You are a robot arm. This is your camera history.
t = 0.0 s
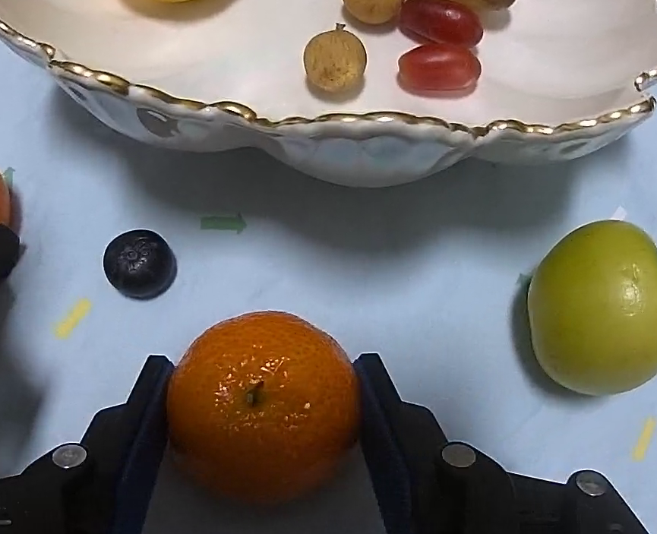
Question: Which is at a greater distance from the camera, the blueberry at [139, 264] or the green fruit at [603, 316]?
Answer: the blueberry

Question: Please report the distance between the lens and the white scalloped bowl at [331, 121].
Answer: 7.8 cm

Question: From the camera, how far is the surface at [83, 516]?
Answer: 6.2 cm

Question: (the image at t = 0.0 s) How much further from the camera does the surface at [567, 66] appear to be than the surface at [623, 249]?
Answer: 5.2 cm

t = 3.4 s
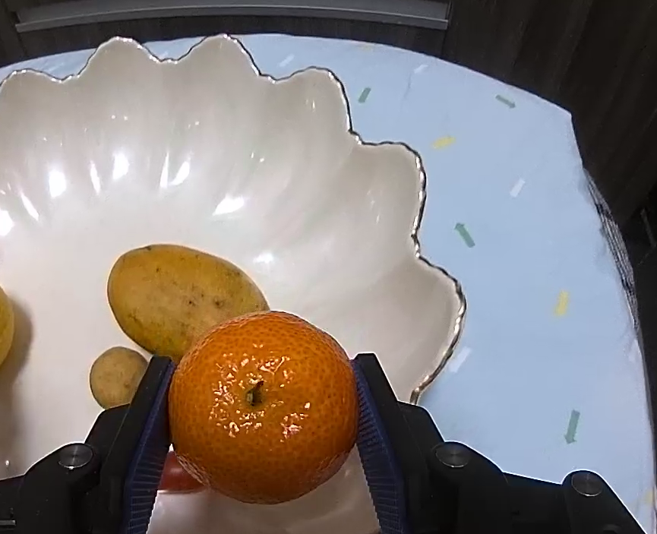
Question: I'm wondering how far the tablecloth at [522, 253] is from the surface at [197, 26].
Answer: 47.4 cm

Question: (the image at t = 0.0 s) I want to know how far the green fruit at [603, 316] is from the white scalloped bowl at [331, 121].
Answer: 8.1 cm

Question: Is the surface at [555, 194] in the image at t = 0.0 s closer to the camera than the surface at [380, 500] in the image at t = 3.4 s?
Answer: no

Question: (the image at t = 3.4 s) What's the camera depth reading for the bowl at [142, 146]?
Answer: 23.2 cm

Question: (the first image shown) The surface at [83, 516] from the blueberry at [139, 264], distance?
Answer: 8.1 cm

